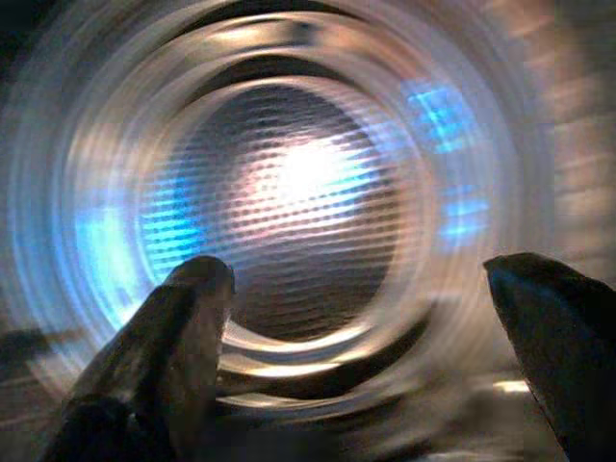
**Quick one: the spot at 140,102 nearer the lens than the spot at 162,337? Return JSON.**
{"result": false}

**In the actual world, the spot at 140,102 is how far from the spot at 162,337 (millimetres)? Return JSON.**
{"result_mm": 472}

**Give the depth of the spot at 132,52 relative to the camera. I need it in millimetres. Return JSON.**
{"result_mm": 443}

